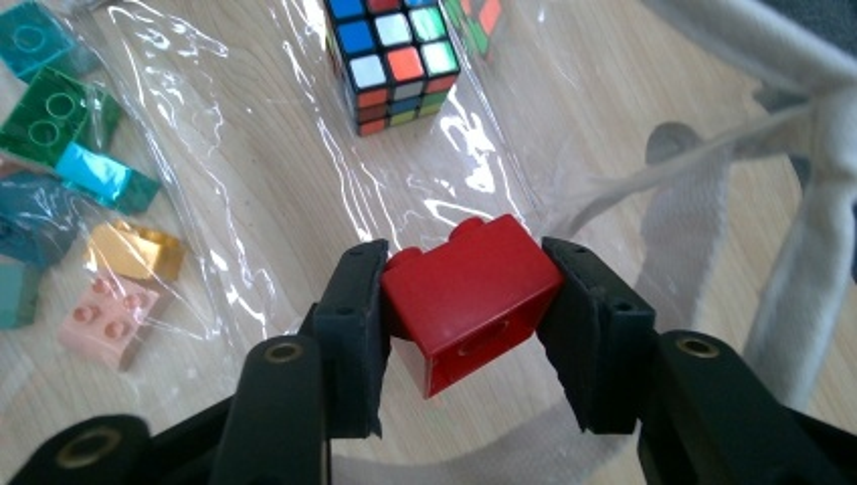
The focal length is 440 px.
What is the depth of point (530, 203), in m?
0.282
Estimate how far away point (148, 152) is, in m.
0.244
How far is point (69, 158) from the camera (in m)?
0.208
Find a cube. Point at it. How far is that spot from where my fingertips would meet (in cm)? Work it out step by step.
Where the fingertips would meet: pixel (462, 268), depth ≈ 11.2 cm
Cube: pixel (467, 292), depth ≈ 8.7 cm
Forward = object depth - fingertip depth = 8.7 - 11.2 = -2.5 cm
Right of the fingertips ≈ -0.1 cm
Down from the fingertips ≈ 0.3 cm
Straight-line distance = sqrt(forward^2 + right^2 + down^2) = sqrt((-2.5)^2 + (-0.1)^2 + 0.3^2) = 2.5 cm
